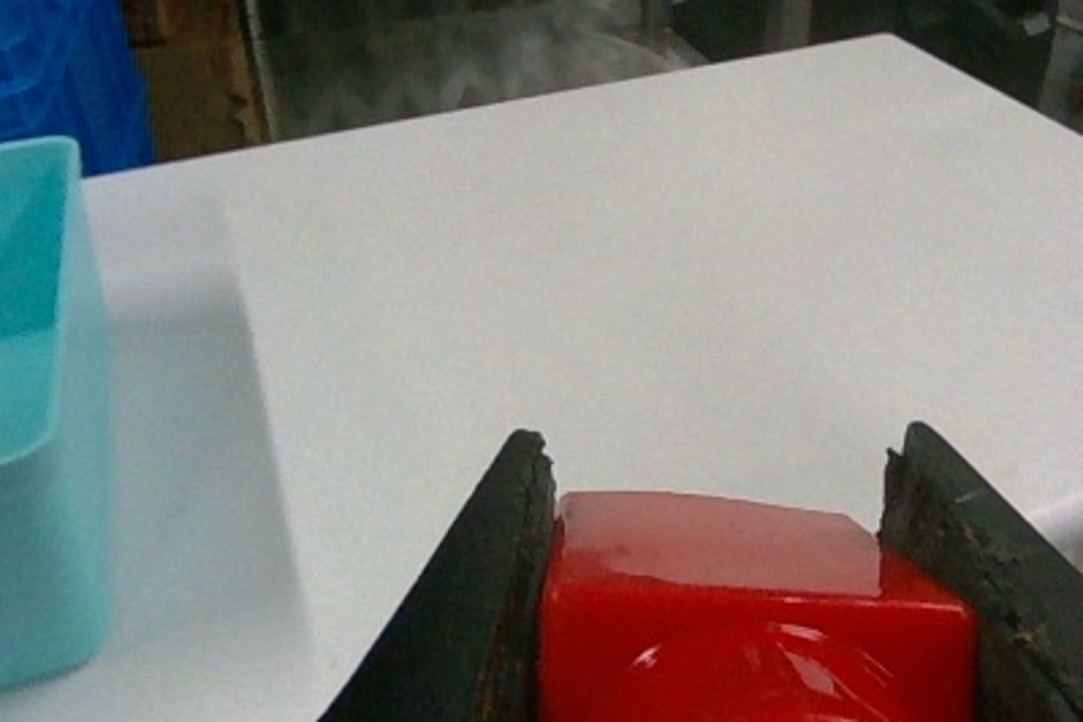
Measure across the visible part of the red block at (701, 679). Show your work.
Actual span ≈ 3.1 cm
Edge pixels: (541, 679), (973, 679)
Span in the image = 973 - 541 = 432 px
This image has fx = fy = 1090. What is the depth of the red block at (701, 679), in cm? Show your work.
Depth = focal length * actual span / span in the image = 1090 * 3.1 / 432 = 7.8 cm
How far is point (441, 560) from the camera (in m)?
0.08
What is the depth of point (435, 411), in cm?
50.2
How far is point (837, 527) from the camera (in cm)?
9.5
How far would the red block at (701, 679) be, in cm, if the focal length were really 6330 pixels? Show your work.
Depth = focal length * actual span / span in the image = 6330 * 3.1 / 432 = 45.4 cm
